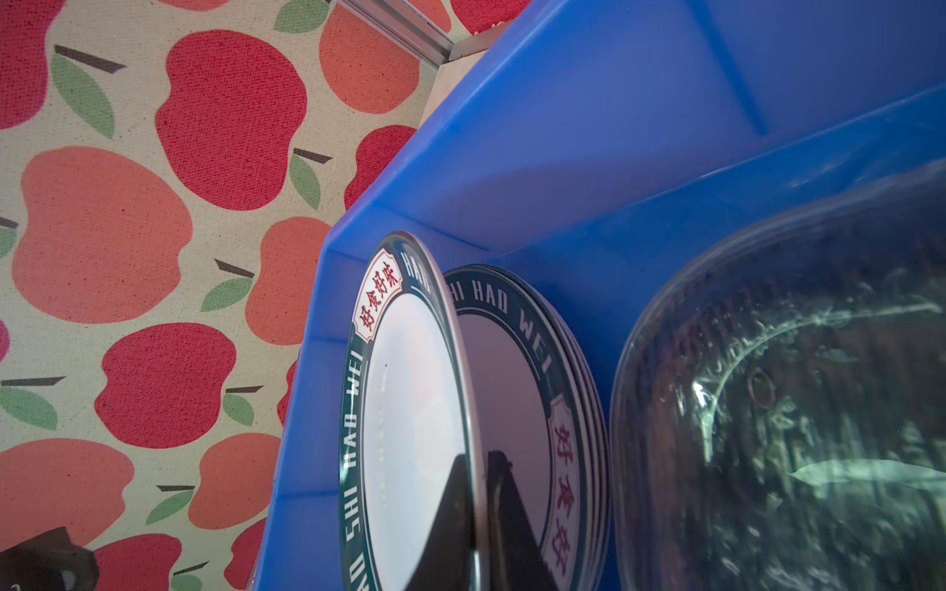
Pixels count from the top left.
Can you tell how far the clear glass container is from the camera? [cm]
Around 9.1 centimeters.
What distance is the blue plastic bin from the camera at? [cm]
Around 12.6 centimeters.
